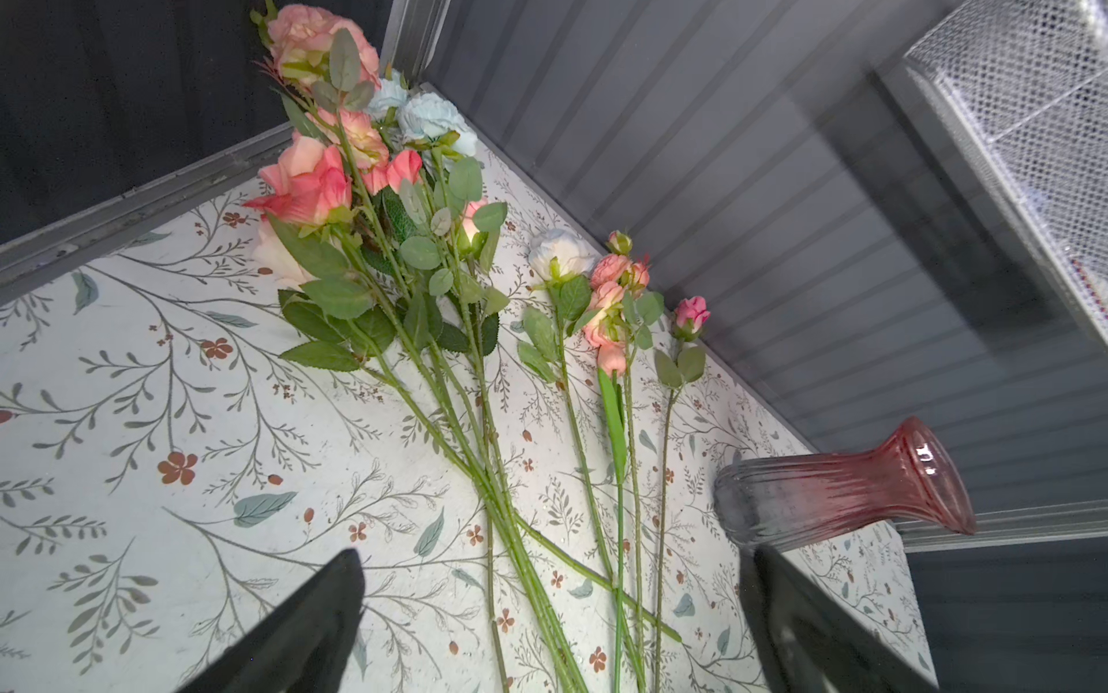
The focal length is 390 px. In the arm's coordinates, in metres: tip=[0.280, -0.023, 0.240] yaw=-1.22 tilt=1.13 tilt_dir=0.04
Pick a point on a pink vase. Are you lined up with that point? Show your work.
Pink vase: at (786, 501)
Going straight down, the gripper lands at: (361, 602)
Error right in the image ≈ 0.394 m
Error up in the image ≈ 0.086 m
Image right, in the arm's axes = (cos(yaw), sin(yaw)) = (cos(-1.22), sin(-1.22)) = (0.344, -0.939)
Image up, in the arm's axes = (-sin(yaw), cos(yaw)) = (0.939, 0.344)
Move = error right · image right + error up · image up = 0.394 · (0.344, -0.939) + 0.086 · (0.939, 0.344) = (0.216, -0.340) m
Target = tip + move = (0.280, -0.023) + (0.216, -0.340) = (0.496, -0.363) m
Length of the move = √(0.216² + (-0.340)²) = 0.403 m
Lined up (within 0.02 m)? 0.403 ≥ 0.02, so no
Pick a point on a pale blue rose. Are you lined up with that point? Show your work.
Pale blue rose: at (429, 119)
Going straight down, the gripper lands at: (361, 602)
Error right in the image ≈ -0.045 m (measured in the arm's xy plane; from this camera angle, the point appears right of the landing spot)
Error up in the image ≈ 0.360 m
Image right, in the arm's axes = (cos(yaw), sin(yaw)) = (cos(-1.22), sin(-1.22)) = (0.344, -0.939)
Image up, in the arm's axes = (-sin(yaw), cos(yaw)) = (0.939, 0.344)
Move = error right · image right + error up · image up = -0.045 · (0.344, -0.939) + 0.360 · (0.939, 0.344) = (0.323, 0.166) m
Target = tip + move = (0.280, -0.023) + (0.323, 0.166) = (0.603, 0.143) m
Length of the move = √(0.323² + 0.166²) = 0.363 m
Lined up (within 0.02 m)? 0.363 ≥ 0.02, so no
